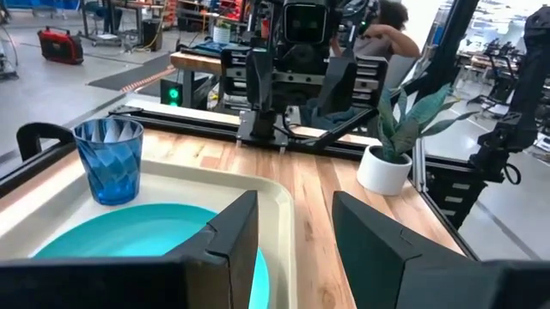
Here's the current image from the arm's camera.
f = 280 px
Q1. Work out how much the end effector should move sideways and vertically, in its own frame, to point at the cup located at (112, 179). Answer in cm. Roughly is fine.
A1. 25 cm to the left; 11 cm down

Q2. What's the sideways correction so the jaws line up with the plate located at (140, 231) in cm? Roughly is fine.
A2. 19 cm to the left

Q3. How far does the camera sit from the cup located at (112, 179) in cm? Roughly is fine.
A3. Roughly 40 cm

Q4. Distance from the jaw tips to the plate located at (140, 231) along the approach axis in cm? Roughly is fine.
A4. Roughly 22 cm

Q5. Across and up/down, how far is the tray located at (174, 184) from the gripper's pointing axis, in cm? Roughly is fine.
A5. 19 cm to the left; 16 cm down

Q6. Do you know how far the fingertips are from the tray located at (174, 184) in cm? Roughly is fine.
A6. Roughly 43 cm

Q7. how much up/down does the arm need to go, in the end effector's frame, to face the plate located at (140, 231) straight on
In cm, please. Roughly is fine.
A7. 16 cm down

